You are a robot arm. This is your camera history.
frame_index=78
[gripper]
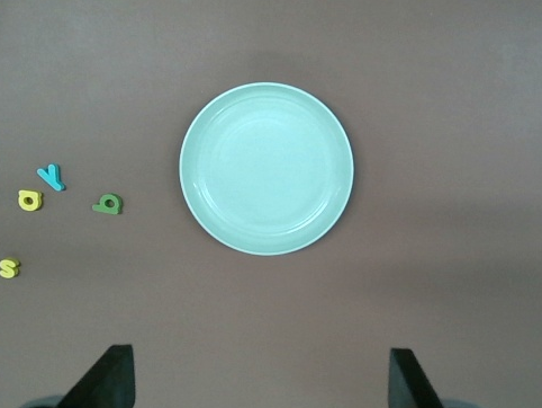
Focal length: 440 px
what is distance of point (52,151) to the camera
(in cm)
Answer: 54.0
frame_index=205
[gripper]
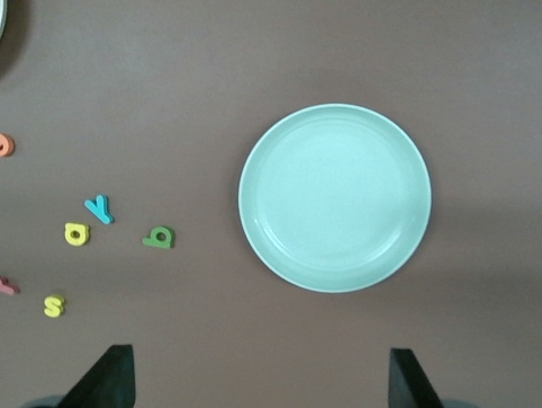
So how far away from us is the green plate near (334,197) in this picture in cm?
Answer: 46.9
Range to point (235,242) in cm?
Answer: 49.7
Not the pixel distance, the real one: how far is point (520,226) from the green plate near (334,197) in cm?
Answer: 20.5
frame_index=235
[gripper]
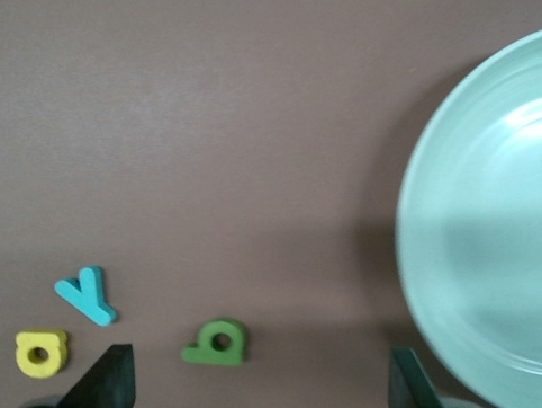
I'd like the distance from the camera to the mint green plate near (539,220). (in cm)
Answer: 21.9
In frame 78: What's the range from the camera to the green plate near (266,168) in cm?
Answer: 51.8
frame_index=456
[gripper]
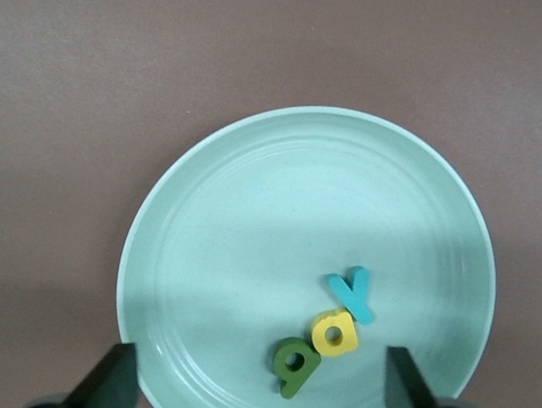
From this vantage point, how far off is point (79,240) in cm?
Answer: 24.6
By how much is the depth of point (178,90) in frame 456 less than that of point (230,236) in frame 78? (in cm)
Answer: 29.0
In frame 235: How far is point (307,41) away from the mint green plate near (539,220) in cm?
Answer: 15.4
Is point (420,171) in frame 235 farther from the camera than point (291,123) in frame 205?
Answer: No.
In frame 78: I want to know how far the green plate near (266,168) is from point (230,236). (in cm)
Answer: 9.3
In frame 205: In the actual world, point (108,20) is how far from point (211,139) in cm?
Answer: 16.6
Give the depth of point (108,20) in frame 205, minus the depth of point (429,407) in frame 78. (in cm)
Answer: 35.6
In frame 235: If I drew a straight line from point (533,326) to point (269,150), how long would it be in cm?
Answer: 16.9
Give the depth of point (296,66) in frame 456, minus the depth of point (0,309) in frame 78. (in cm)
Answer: -35.2
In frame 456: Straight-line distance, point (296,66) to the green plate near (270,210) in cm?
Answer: 8.0
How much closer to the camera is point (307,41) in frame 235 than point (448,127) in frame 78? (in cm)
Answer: 27.1
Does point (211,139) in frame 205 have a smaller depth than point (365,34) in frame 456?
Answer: No.
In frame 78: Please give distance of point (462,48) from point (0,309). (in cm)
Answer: 66.5
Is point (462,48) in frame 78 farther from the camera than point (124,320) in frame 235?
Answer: Yes.
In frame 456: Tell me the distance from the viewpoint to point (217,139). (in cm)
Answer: 21.6
